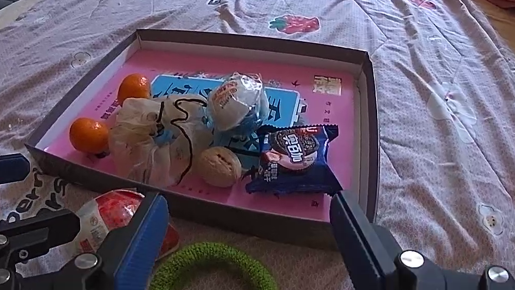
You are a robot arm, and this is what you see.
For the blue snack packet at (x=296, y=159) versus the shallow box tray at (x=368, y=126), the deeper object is the shallow box tray.
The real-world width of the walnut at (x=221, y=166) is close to 31mm.
